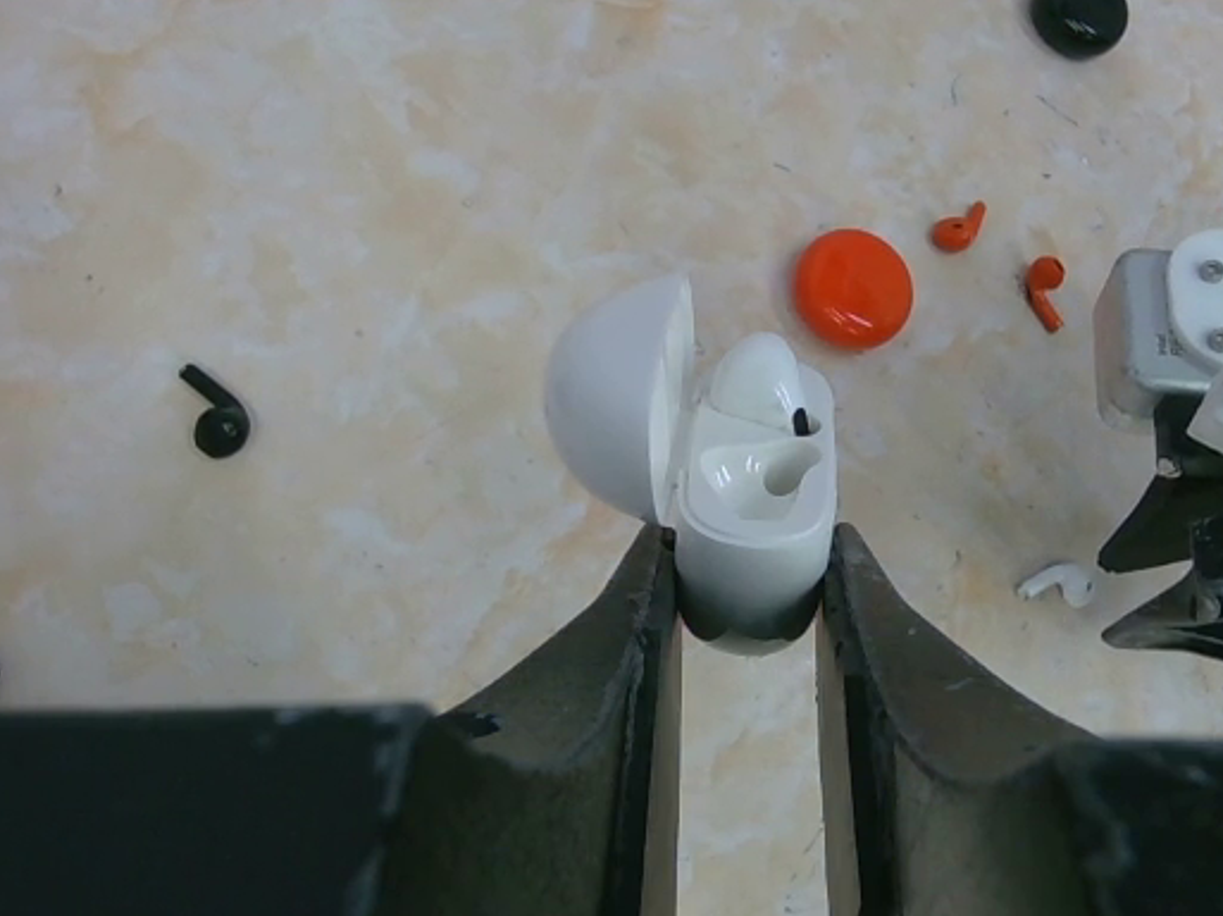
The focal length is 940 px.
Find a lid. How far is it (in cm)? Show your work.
Location: (621, 366)
Opposite edges: (546, 379), (682, 401)
Size in the image = √((682 - 546)² + (401 - 379)²) = 138 px
Actual size ≈ 1.8 cm
Depth = focal length · actual size / size in the image = 940 · 1.8 / 138 = 12.3 cm
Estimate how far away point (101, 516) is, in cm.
27.9
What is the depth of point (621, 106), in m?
0.374
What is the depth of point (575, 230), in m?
0.353
